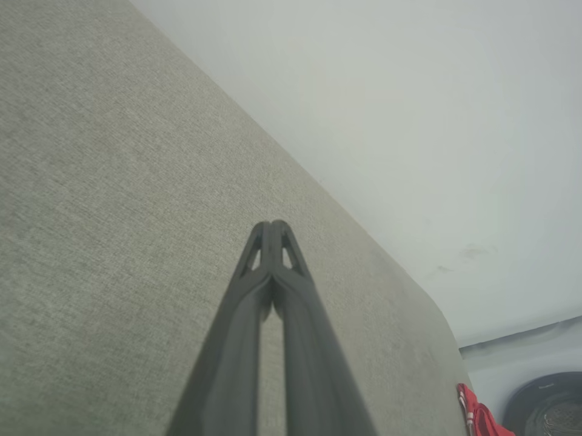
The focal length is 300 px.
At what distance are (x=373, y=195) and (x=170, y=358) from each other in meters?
0.635

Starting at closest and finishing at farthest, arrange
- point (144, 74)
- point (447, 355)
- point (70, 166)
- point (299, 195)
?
1. point (70, 166)
2. point (144, 74)
3. point (299, 195)
4. point (447, 355)

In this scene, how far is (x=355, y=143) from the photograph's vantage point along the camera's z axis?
643mm

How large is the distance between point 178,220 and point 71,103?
0.109 meters

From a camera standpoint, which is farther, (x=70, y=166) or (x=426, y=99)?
(x=426, y=99)

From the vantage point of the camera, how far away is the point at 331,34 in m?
0.510

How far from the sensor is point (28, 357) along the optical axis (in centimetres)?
12.7

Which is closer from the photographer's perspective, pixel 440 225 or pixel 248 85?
pixel 248 85

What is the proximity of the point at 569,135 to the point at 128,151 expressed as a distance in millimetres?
811

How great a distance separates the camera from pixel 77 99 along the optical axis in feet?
0.665

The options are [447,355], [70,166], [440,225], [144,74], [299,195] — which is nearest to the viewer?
[70,166]

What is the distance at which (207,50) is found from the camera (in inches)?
21.14

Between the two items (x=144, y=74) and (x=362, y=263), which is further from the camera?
(x=362, y=263)

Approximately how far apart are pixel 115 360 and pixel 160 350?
24mm

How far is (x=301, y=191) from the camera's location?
40.8 centimetres

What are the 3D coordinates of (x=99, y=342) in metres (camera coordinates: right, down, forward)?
(-0.097, 0.063, 0.149)

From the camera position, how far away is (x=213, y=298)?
0.210 metres

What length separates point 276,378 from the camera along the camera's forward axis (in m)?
0.219

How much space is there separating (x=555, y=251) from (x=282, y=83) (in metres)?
0.858

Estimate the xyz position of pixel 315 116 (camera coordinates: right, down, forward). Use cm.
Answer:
(5.1, -21.0, 60.7)

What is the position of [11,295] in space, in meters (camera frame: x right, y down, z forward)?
(-0.127, 0.036, 0.131)

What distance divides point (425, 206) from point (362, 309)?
18.47 inches

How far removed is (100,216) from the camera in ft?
0.581
